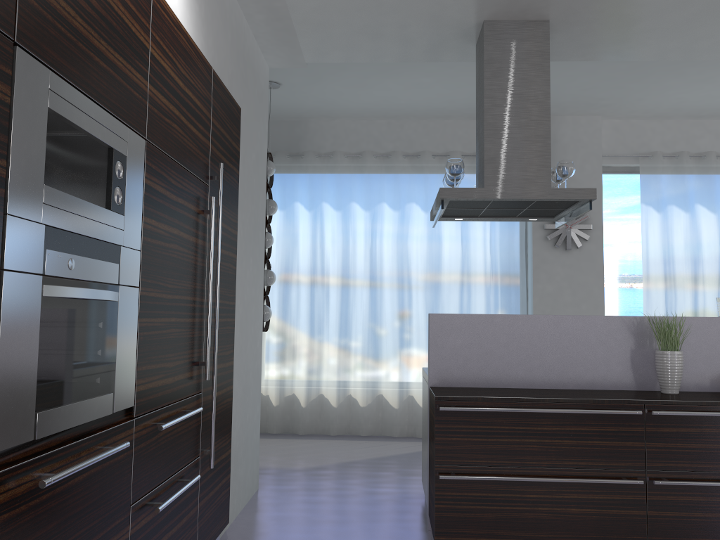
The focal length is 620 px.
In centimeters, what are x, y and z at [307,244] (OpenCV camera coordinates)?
(-58, -28, 687)

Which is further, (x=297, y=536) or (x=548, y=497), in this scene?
(x=297, y=536)

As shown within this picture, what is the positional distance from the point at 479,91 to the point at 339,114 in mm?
2883

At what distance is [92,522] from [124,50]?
1.51 meters

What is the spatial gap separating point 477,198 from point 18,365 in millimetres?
2988

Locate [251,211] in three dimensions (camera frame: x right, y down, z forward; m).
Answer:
(-0.75, -0.40, 4.28)

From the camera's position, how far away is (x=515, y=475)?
3.28 meters

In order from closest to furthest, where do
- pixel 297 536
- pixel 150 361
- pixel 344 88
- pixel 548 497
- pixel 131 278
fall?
pixel 131 278, pixel 150 361, pixel 548 497, pixel 297 536, pixel 344 88

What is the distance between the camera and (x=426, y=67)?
18.2 ft

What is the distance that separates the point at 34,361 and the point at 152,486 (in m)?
1.00

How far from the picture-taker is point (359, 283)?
684 cm

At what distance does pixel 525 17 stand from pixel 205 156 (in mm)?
2319

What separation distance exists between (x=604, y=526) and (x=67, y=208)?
298cm

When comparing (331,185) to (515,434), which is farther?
(331,185)

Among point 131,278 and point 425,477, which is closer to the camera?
point 131,278

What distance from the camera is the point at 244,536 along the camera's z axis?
11.8ft

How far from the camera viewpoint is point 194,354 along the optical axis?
9.38ft

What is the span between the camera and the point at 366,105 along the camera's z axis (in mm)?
6565

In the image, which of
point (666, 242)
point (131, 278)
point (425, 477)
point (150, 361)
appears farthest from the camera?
point (666, 242)

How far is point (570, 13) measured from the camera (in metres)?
3.93

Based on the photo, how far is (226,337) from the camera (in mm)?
3414

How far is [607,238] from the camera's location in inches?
273

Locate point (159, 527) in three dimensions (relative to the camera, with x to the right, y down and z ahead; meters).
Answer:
(-0.79, 1.01, 2.45)
